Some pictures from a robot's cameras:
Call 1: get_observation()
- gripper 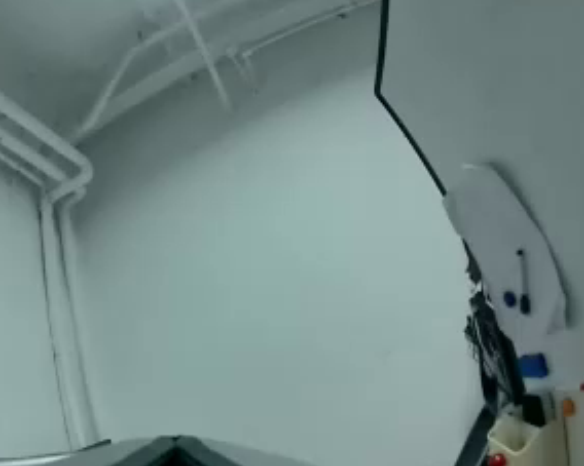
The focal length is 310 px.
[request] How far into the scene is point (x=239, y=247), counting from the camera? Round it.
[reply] 2.0 meters
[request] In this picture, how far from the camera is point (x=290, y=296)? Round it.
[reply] 1.8 meters
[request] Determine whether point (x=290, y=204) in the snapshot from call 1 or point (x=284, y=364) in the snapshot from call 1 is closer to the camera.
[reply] Point (x=284, y=364) in the snapshot from call 1
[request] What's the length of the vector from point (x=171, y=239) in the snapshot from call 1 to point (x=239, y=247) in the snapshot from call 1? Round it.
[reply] 0.5 meters
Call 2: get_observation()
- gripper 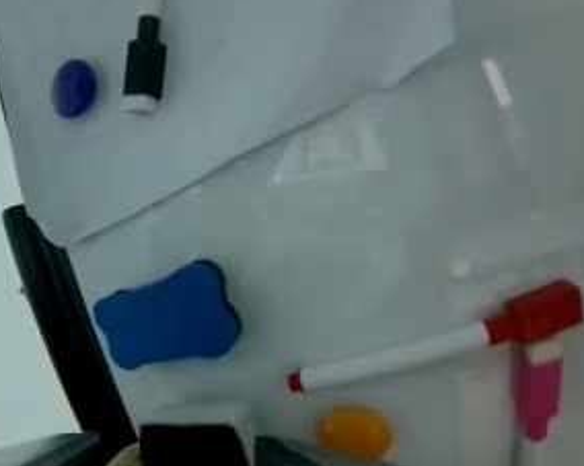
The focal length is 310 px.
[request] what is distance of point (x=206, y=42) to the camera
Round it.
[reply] 0.1 meters
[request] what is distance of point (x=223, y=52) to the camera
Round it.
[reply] 0.1 meters
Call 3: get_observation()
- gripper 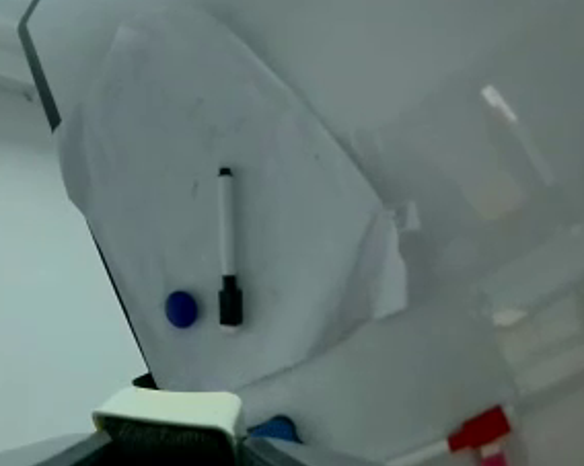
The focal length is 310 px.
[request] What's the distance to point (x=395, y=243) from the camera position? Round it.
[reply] 0.2 meters
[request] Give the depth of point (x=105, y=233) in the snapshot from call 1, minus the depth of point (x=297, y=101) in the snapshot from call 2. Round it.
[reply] 1.9 meters
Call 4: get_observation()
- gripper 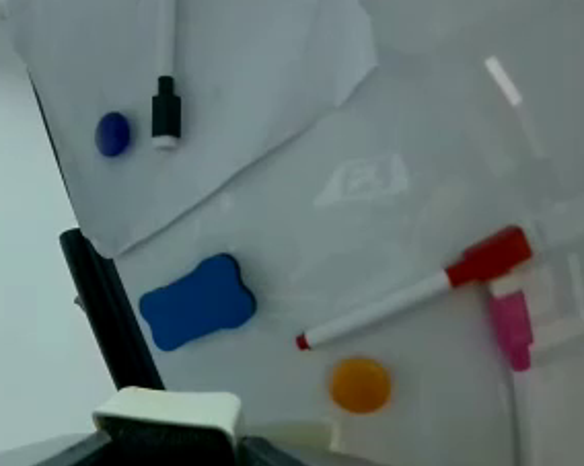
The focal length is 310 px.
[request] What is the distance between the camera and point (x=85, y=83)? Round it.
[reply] 0.2 meters
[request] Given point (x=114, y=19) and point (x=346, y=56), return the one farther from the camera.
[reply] Point (x=114, y=19)
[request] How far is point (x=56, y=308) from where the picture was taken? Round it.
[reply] 1.2 meters
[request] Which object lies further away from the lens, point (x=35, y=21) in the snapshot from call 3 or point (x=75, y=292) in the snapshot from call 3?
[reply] Point (x=75, y=292) in the snapshot from call 3
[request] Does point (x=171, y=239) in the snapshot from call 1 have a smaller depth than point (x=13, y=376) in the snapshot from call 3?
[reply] No
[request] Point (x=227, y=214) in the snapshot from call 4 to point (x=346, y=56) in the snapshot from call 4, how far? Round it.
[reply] 0.1 meters
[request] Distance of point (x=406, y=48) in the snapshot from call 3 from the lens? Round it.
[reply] 0.2 meters
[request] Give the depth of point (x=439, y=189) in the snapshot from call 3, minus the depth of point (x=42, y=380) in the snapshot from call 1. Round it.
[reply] -1.0 meters
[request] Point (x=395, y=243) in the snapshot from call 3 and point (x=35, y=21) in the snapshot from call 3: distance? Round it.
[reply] 0.6 meters
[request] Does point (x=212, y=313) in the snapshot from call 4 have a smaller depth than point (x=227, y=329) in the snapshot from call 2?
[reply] No
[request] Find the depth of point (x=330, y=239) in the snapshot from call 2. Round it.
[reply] 0.1 meters
